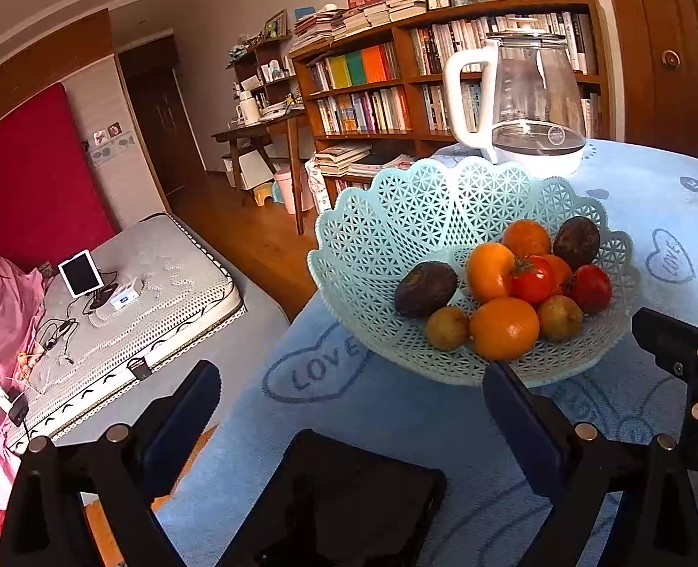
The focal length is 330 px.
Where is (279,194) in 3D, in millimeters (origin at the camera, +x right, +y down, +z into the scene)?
(-586, -747, 2674)

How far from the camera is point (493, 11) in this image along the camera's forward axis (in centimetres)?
75.3

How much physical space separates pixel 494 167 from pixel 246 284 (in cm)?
101.4

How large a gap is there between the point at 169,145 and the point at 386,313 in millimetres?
5475

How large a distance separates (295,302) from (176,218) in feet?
4.033

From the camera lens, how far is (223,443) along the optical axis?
16.5 cm

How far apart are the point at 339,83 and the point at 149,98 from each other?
419.4 centimetres

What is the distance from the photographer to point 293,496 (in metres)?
0.124

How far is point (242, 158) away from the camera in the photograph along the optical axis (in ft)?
9.118

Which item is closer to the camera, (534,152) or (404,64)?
(534,152)

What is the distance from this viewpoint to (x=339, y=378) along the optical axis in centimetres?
18.7

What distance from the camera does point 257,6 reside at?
1884mm

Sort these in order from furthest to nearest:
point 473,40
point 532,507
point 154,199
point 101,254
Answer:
point 154,199
point 101,254
point 473,40
point 532,507

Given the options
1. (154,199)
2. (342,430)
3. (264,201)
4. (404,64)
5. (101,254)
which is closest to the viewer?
(342,430)

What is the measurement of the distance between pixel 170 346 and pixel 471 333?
939 mm

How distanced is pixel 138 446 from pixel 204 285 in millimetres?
1057

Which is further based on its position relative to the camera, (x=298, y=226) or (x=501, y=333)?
(x=298, y=226)

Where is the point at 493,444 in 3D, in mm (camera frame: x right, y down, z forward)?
(70, 79, 136)

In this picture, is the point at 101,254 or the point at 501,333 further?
the point at 101,254

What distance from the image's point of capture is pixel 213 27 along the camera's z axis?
2536 mm

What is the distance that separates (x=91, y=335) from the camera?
0.913 metres

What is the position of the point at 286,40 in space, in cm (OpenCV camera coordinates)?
(-45.4, -175.6, 188.0)

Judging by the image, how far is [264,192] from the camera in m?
2.855
